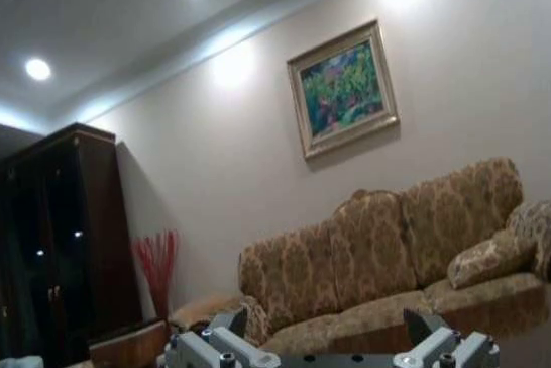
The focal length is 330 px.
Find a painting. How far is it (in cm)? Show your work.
Location: (342, 92)
Edges: (294, 99), (388, 79)
Size in pixels = √((388 − 294)² + (99 − 79)²) = 96 px
Physical size ≈ 77.8 cm
Distance = focal length × physical size ÷ size in pixels = 330 × 77.8 ÷ 96 = 267.4 cm
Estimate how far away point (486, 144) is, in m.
2.462
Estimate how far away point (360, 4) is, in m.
2.701
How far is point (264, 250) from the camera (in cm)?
253.2
